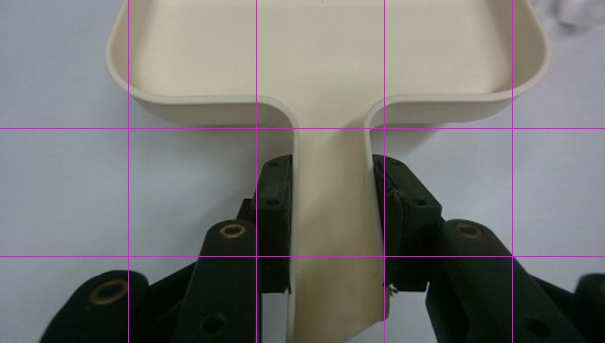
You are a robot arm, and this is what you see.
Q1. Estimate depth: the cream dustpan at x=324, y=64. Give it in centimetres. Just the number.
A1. 13

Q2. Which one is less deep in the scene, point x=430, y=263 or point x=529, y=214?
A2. point x=430, y=263

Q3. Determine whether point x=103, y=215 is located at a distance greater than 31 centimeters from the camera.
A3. No

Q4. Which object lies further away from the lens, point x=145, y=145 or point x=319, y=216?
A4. point x=145, y=145

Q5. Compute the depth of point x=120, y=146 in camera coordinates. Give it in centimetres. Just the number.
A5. 17

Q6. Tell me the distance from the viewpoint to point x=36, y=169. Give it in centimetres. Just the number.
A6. 16

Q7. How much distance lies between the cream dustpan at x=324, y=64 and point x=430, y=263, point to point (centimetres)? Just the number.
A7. 9

